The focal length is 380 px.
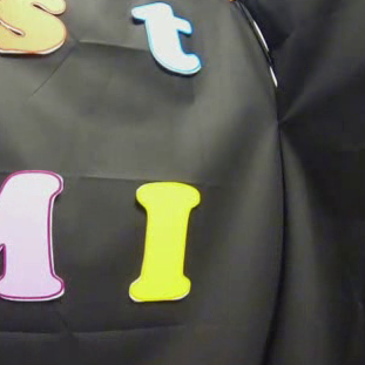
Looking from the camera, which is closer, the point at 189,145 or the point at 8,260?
the point at 8,260

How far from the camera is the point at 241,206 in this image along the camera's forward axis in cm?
97.1

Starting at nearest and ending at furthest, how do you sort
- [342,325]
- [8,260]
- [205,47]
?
[8,260] < [342,325] < [205,47]

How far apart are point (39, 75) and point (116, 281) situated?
1.850ft

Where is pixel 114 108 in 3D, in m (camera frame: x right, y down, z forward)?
(-0.150, -0.199, 0.882)

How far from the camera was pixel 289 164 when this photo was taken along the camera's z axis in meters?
1.054

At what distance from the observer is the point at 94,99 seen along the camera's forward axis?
2.842 feet

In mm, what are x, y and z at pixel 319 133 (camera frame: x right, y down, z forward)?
(378, -155, 981)

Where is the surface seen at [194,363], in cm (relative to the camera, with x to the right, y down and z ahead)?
(6.0, 48.3, 83.9)

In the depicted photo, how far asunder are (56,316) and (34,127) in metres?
0.474

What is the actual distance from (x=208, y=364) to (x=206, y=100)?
753 mm

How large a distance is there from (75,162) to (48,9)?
48.7cm

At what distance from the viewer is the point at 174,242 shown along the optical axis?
0.872 m

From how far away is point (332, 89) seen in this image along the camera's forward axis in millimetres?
935

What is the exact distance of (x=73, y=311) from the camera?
0.744 metres

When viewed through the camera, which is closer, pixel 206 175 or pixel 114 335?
pixel 114 335

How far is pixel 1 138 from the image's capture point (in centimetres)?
75.0

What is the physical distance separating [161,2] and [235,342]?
106.9 centimetres

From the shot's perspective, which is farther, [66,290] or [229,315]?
[229,315]

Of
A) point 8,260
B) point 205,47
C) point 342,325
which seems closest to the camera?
point 8,260

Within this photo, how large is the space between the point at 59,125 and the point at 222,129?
0.415m

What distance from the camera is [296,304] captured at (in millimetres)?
933

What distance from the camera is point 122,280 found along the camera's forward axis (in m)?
0.803
